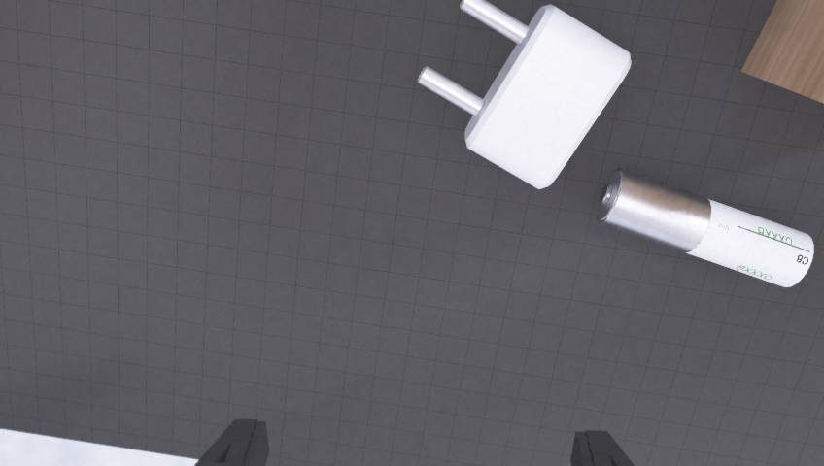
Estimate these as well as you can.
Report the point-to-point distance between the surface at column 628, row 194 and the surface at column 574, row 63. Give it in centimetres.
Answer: 3.5 centimetres
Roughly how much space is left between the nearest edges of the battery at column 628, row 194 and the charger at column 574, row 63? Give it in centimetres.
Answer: 1.4 centimetres
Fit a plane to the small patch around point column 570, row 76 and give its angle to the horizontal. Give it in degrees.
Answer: 0°
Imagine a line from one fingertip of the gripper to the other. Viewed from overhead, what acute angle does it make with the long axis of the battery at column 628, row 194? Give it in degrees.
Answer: 18°
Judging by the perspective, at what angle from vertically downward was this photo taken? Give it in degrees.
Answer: 21°
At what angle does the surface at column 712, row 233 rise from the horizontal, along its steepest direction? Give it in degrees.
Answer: 9°
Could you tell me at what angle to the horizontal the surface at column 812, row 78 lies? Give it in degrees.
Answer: 90°
